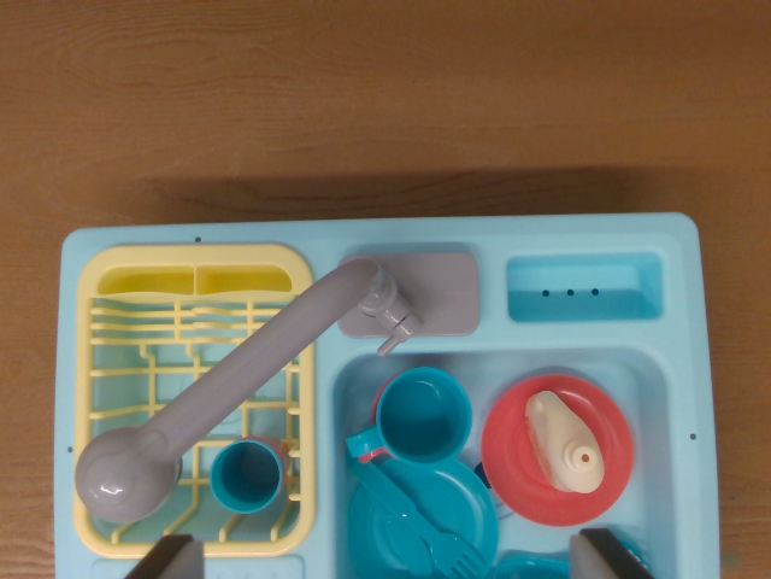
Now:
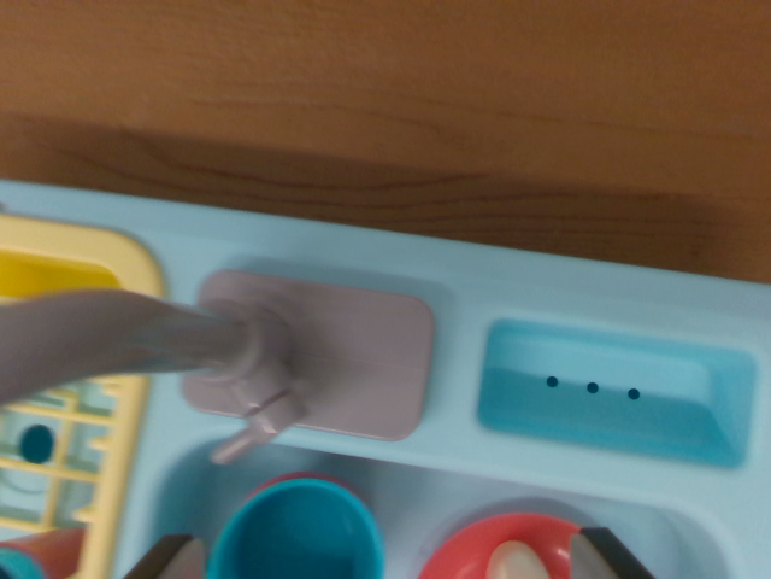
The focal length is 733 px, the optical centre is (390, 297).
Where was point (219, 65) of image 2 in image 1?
[284, 124]
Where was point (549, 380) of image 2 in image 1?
[544, 292]
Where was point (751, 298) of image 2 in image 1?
[652, 220]
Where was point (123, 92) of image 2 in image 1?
[220, 153]
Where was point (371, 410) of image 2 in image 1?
[452, 320]
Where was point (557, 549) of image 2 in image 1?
[565, 393]
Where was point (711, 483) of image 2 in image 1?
[646, 328]
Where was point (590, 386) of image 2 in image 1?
[569, 291]
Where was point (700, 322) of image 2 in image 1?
[626, 239]
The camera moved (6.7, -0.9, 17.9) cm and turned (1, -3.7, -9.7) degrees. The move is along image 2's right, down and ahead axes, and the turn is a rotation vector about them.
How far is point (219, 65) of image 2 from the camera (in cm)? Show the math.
Match in image 1: (284, 124)
Lens distortion: small
Without the rotation = (284, 124) rotated by (-1, 3.7, 9.7) degrees = (361, 127)
Shift in x = 361 - 219 = 142 px
Pixels from centre = 361 - 390 = -29 px
Depth = (focal length * move right - pixels from centre * move ahead) / shift = (733 * 6.7 - (-29) * 17.9) / 142 = (4911.1 - (-519.1)) / 142 = 5430.2 / 142 = 38.2 cm
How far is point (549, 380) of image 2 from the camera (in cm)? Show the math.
Match in image 1: (544, 292)
Lens distortion: small
Without the rotation = (544, 292) rotated by (-1, 3.7, 9.7) degrees = (592, 335)
Shift in y = 335 - 380 = -45 px
Pixels from centre = 335 - 297 = 38 px
Depth = (focal length * move down - pixels from centre * move ahead) / shift = (733 * (-0.9) - 38 * 17.9) / (-45) = (-659.7 - 680.2) / (-45) = -1339.9 / (-45) = 29.8 cm
